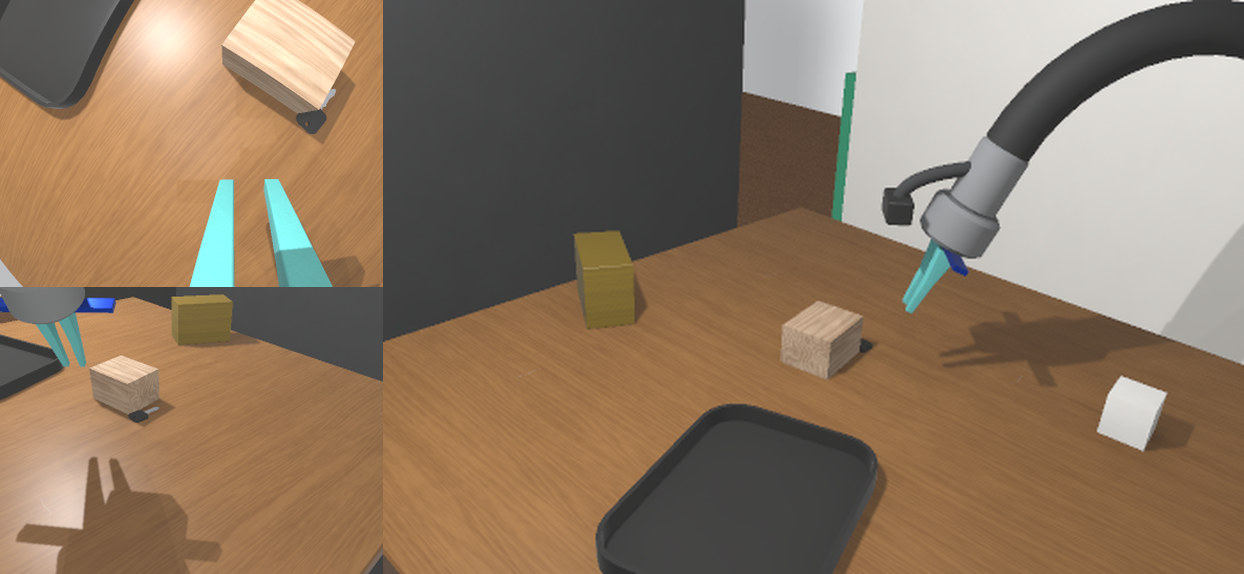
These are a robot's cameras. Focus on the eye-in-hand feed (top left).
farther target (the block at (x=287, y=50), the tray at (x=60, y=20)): the tray
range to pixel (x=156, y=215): 7.8 in
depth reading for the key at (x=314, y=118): 6.6 in
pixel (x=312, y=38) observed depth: 4.9 in
